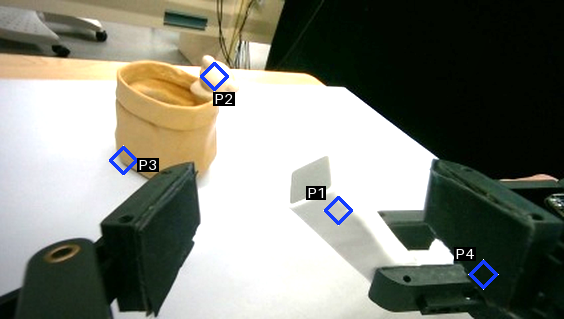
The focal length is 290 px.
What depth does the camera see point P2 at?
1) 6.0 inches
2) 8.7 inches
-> 2)
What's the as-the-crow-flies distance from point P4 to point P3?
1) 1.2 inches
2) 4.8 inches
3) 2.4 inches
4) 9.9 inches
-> 4)
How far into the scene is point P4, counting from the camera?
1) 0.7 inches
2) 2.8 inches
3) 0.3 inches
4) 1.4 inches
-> 2)
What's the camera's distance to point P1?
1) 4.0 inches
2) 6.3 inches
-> 1)
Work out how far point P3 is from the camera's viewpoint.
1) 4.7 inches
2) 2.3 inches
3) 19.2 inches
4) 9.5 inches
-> 4)
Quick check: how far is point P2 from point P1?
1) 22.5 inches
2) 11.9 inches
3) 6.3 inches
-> 3)
